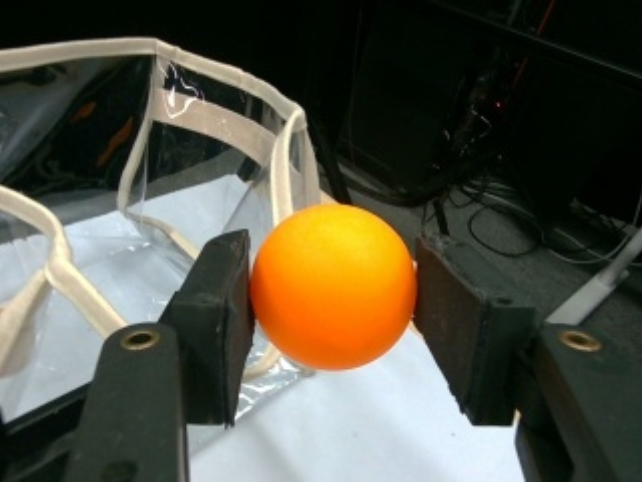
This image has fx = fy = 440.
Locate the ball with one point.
[334, 288]
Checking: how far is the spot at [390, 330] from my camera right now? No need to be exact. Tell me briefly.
The spot at [390, 330] sits about 9cm away.
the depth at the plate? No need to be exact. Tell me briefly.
I can't spot any plate.
